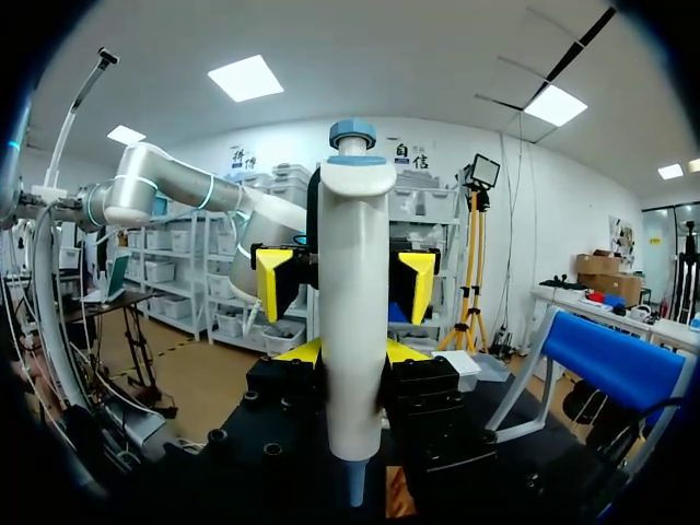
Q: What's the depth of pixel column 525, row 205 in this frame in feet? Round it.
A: 7 feet
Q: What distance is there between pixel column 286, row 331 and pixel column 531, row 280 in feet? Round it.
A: 9 feet
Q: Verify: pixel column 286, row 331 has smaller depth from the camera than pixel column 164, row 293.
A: yes
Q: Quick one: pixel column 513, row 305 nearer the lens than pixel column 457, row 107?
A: no
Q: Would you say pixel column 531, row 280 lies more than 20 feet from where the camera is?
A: no
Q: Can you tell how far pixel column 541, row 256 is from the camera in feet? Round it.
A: 7 feet
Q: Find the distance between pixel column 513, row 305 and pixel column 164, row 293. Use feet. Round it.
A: 15 feet
